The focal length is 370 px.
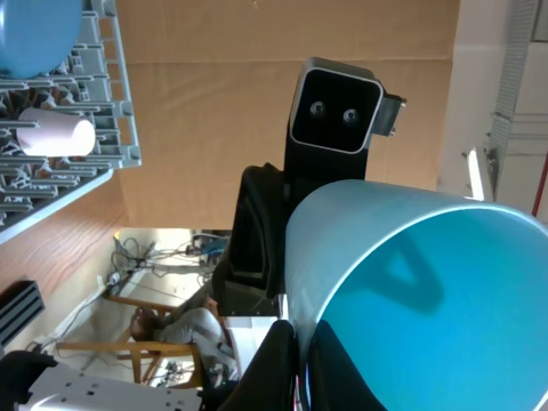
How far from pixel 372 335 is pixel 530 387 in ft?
0.180

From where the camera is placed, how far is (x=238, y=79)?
0.818 meters

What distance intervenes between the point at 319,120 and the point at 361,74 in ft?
0.105

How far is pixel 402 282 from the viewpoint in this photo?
0.475 feet

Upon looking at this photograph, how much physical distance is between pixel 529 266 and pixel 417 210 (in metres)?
0.044

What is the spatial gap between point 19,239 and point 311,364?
0.706 meters

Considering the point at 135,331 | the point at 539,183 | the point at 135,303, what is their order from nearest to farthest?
1. the point at 135,331
2. the point at 135,303
3. the point at 539,183

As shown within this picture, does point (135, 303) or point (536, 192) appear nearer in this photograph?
point (135, 303)

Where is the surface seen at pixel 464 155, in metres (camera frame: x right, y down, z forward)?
(1.671, -0.436, 3.135)

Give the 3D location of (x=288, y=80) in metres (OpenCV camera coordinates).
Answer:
(0.032, -0.271, 0.805)

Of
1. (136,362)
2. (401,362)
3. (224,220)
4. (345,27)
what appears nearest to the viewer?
(401,362)

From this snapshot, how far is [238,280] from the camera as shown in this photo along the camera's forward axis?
18.9 centimetres

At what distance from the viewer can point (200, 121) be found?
2.845ft

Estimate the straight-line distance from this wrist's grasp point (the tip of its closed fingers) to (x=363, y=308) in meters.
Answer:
0.062

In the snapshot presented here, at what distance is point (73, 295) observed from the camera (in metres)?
2.239

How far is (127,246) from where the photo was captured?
2813 millimetres

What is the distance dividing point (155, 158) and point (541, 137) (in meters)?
2.967

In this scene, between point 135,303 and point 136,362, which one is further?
point 135,303

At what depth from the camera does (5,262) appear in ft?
2.013

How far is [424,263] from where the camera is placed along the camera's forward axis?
0.139m

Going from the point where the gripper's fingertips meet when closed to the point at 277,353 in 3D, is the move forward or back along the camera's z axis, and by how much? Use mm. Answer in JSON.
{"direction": "back", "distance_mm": 21}

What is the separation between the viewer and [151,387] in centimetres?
46.4

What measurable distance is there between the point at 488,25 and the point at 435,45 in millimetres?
2644

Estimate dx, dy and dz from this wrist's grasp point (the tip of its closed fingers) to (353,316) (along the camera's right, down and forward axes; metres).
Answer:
(0.026, 0.011, 0.053)

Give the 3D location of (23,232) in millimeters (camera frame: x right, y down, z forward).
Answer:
(-419, 45, 649)

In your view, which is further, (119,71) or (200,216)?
(200,216)

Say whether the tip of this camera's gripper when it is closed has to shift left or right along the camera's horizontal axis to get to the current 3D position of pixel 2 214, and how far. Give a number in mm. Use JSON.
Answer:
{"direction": "left", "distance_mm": 409}
